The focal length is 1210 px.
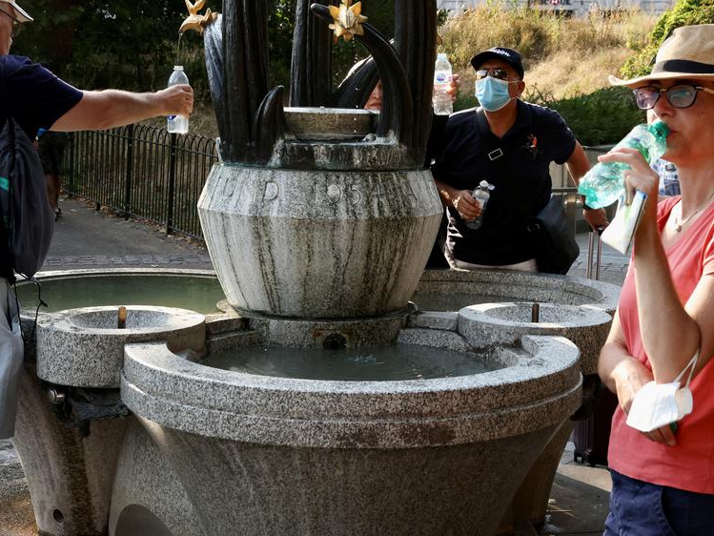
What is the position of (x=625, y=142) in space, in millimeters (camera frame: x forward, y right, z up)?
(2563, 576, 269)

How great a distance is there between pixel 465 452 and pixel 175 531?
1.26m

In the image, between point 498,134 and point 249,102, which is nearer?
point 249,102

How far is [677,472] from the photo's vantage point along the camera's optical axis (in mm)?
2560

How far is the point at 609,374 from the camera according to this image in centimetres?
273

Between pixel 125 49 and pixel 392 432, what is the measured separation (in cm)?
1665

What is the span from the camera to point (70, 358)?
4230mm

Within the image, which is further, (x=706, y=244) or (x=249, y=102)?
(x=249, y=102)

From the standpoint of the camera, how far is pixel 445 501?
384 cm

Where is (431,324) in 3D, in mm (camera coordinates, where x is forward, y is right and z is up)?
(4976, 307, -234)

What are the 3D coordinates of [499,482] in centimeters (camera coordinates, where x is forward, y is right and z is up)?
(396, 47, -70)

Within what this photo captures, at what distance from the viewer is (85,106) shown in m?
4.33

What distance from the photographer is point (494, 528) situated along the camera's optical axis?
13.6ft

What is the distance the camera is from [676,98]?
261 centimetres

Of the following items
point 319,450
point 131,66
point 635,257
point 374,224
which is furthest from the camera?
point 131,66

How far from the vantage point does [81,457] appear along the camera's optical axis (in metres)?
4.74

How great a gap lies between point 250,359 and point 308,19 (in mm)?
1818

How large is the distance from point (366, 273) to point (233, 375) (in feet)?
3.84

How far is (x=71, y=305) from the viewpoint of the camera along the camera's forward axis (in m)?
5.48

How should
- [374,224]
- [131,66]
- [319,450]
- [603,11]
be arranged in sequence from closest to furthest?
[319,450] → [374,224] → [131,66] → [603,11]

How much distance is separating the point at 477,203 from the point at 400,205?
1000mm

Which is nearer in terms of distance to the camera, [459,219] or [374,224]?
[374,224]

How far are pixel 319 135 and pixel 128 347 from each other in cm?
129
